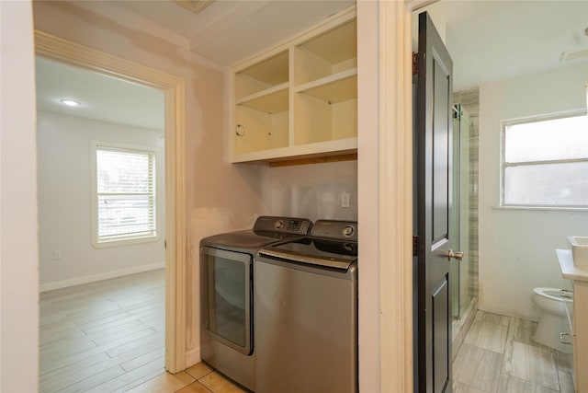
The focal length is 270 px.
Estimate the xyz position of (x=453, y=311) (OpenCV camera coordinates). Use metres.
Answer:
(1.45, 1.05, 2.48)

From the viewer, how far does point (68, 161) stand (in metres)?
3.93

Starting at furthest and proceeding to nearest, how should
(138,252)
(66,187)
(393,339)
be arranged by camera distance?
(138,252) > (66,187) > (393,339)

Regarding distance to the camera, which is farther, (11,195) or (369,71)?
(369,71)

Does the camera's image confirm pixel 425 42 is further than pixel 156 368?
No

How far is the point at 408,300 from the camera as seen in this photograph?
115 cm

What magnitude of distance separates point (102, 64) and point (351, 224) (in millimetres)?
1821

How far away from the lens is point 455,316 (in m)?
2.54

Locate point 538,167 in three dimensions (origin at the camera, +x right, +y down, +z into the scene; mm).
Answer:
(2519, -293, 2799)

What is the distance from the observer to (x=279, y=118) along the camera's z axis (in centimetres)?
253

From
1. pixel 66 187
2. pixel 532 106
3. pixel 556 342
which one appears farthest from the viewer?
pixel 66 187

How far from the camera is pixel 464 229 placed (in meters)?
2.88

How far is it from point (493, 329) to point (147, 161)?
538 centimetres

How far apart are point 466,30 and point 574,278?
5.80 feet

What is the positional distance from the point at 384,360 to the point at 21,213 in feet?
4.20

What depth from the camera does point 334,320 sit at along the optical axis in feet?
4.32

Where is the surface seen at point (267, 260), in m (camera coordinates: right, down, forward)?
(-0.16, 0.38, 1.62)

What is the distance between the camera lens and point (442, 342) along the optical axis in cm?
150

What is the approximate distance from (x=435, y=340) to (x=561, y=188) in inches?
95.4

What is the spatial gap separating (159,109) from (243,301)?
304 cm

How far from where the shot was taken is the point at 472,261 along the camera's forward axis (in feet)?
10.1

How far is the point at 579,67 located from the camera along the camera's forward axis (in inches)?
98.6

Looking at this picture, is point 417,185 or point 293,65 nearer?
point 417,185
